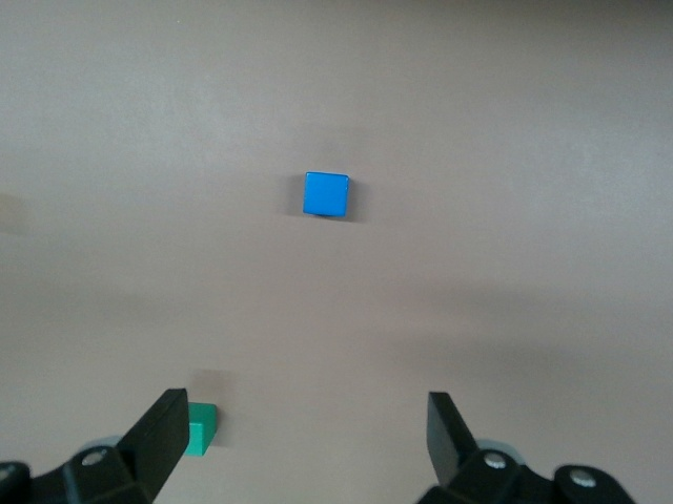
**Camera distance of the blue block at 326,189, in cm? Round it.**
~48 centimeters.

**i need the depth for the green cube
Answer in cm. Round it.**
~56 centimeters.

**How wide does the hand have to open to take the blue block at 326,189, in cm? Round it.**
~5 centimeters.

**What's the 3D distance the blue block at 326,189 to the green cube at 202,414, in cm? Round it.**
~35 centimeters.

